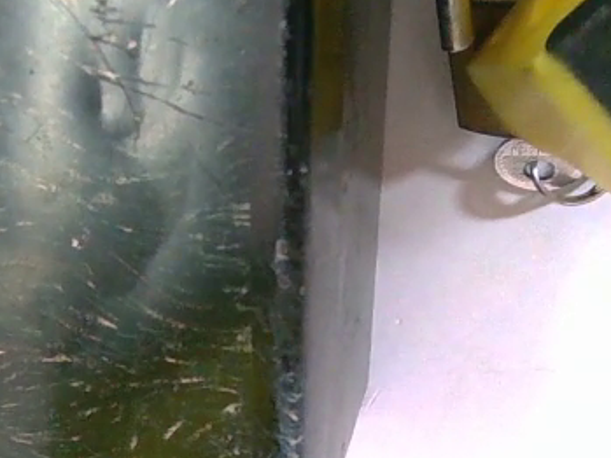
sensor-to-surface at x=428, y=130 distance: 5.5 inches.
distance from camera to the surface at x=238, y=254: 2.6 inches.
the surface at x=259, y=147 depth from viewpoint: 2.4 inches.
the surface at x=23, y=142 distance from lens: 2.6 inches.
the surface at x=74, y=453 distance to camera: 3.0 inches.
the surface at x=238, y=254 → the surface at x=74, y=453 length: 1.3 inches.
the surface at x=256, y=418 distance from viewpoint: 2.8 inches.
